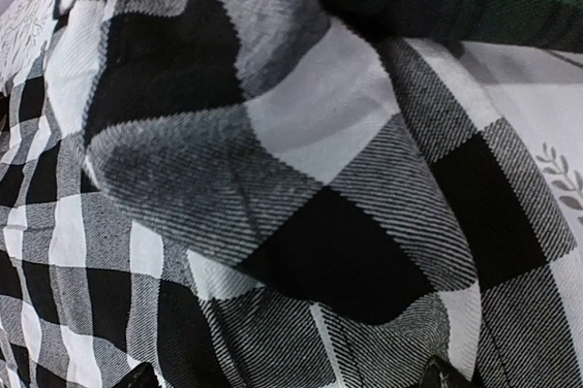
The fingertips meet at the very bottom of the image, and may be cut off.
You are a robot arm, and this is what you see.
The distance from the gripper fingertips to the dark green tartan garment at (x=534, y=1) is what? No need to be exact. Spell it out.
One hundred sixteen millimetres.
